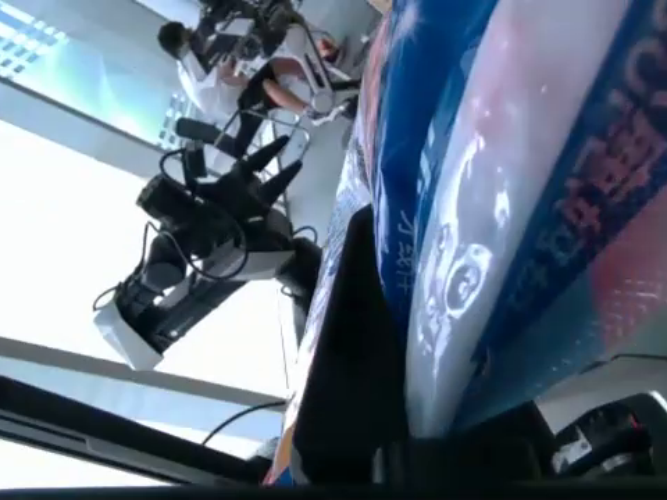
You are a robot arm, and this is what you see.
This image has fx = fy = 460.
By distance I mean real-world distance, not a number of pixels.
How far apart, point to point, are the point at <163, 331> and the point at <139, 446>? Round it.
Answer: Roughly 0.37 m.
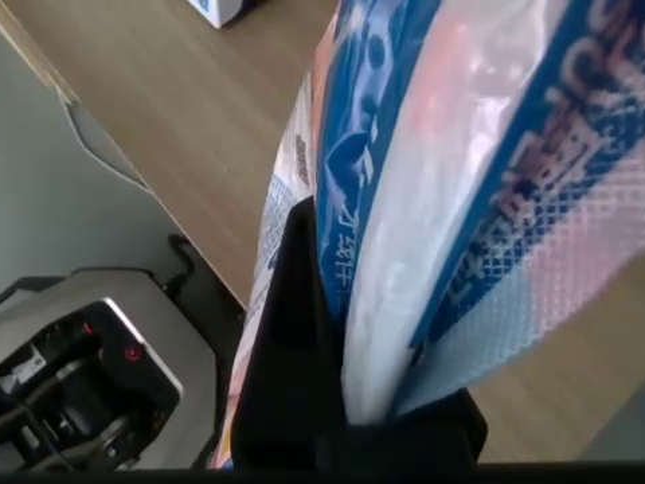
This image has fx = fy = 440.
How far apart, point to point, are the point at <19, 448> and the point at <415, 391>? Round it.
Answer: Roughly 0.93 m.
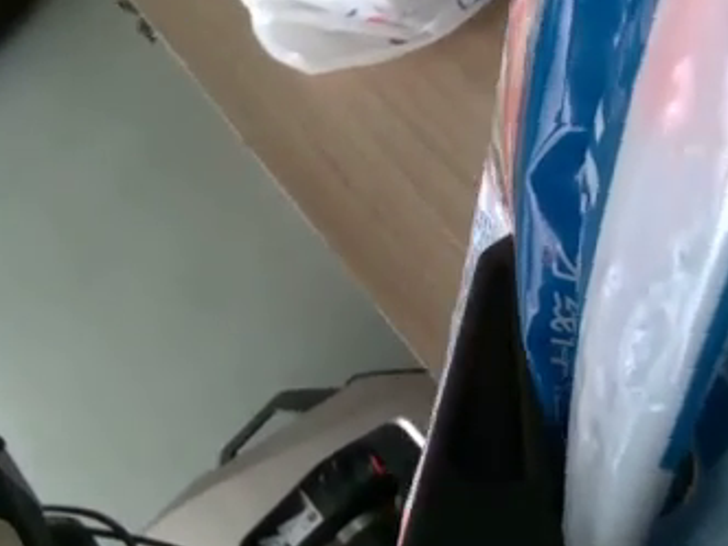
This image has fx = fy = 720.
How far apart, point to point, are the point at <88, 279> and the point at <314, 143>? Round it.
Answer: Roughly 1.30 m.
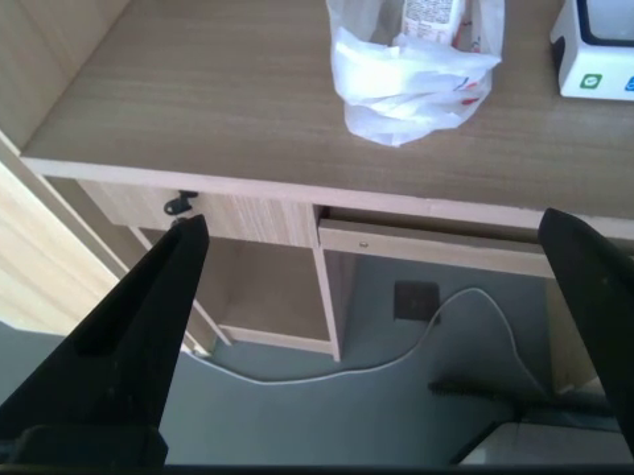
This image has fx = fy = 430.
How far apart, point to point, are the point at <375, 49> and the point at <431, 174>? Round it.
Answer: Roughly 0.12 m.
